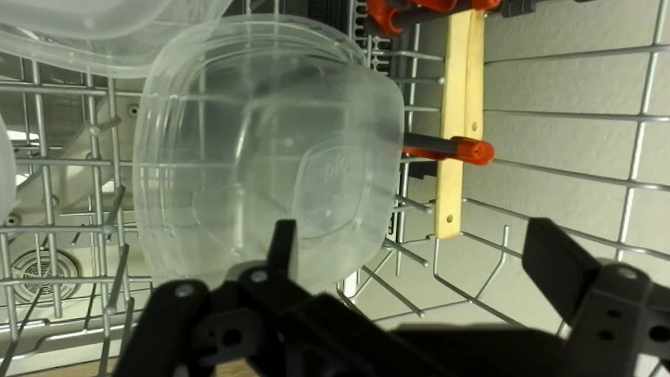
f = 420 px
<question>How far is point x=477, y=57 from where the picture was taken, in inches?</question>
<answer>14 inches from the camera.</answer>
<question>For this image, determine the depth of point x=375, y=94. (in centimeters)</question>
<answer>It's 23 centimeters away.</answer>
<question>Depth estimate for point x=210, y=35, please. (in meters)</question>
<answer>Looks like 0.21 meters.</answer>
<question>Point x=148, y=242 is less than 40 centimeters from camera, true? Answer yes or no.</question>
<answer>yes</answer>
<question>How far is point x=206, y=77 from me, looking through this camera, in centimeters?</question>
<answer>About 21 centimeters.</answer>
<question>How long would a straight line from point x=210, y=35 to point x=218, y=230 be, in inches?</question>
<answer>The distance is about 4 inches.</answer>
